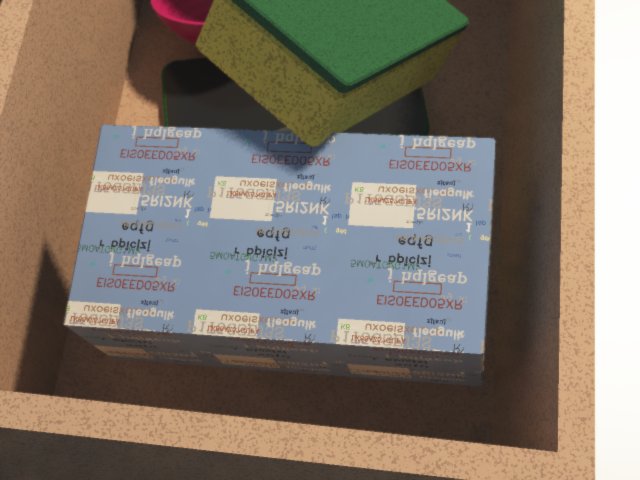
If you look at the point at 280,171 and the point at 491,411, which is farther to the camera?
the point at 491,411

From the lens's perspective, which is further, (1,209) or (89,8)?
(89,8)

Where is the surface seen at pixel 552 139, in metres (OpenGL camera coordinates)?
(0.101, 0.044, -0.458)

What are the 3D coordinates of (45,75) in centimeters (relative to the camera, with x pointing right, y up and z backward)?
(-12.8, 7.7, -49.0)

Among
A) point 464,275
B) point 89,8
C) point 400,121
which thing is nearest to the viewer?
point 464,275

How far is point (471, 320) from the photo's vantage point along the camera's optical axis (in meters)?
0.422

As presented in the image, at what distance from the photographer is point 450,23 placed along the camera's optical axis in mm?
503

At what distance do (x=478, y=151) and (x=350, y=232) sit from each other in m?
0.065

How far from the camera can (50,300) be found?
53.5 centimetres

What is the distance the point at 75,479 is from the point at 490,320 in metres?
0.242

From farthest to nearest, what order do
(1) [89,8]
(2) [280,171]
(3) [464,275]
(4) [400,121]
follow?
(4) [400,121] → (1) [89,8] → (2) [280,171] → (3) [464,275]

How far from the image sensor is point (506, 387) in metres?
0.517

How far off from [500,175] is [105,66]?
0.776 ft

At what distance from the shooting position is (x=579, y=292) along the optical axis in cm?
40.4

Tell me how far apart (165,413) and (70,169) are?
8.06 inches

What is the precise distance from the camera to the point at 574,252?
41.2cm

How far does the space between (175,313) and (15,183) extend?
95 millimetres

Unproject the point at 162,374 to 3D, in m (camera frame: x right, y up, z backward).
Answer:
(-0.085, -0.072, -0.563)

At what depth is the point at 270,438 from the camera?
37.9 cm

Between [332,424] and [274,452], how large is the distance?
0.178 meters

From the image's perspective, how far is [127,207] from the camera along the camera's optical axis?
1.513ft

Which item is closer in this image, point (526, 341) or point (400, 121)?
point (526, 341)

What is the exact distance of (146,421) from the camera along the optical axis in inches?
15.03
